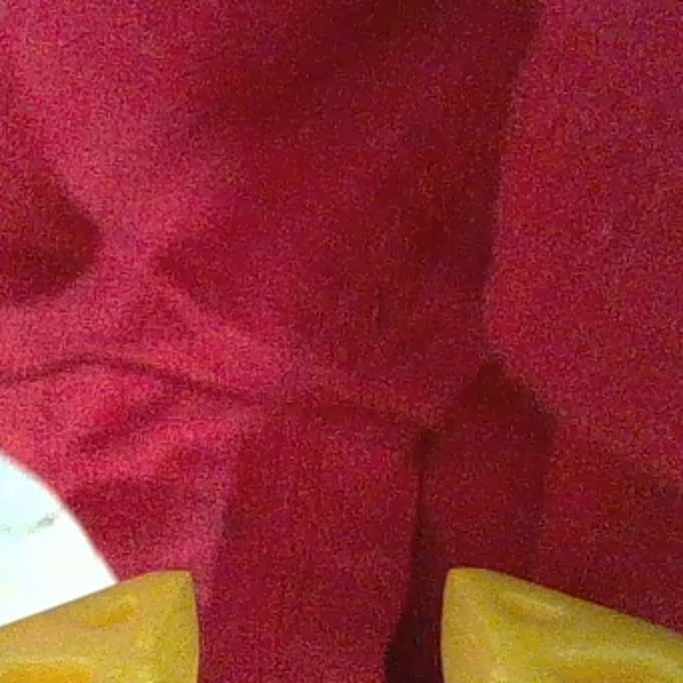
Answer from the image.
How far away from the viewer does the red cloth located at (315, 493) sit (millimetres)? ~121 millimeters
